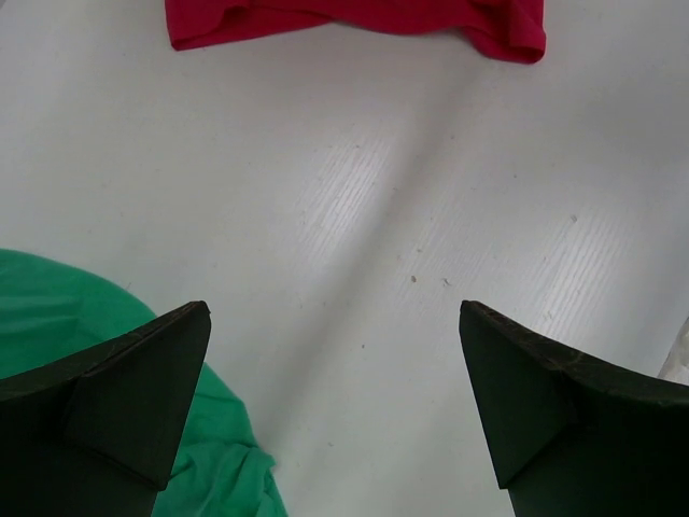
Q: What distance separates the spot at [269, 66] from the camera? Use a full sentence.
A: Along the camera's viewing axis, the spot at [269, 66] is 39.2 cm out.
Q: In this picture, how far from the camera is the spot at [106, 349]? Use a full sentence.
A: Judging by eye, the spot at [106, 349] is 9.8 cm from the camera.
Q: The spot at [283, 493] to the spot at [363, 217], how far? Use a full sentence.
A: The distance from the spot at [283, 493] to the spot at [363, 217] is 24.0 cm.
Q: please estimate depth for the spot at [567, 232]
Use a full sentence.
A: Measured from the camera, the spot at [567, 232] is 35.0 cm away.
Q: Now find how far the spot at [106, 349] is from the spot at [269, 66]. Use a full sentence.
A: As the crow flies, the spot at [269, 66] to the spot at [106, 349] is 35.9 cm.
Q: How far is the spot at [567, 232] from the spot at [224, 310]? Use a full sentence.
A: Measured point to point, the spot at [567, 232] and the spot at [224, 310] are 30.0 cm apart.
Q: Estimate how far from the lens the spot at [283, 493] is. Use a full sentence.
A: Judging by eye, the spot at [283, 493] is 34.4 cm from the camera.
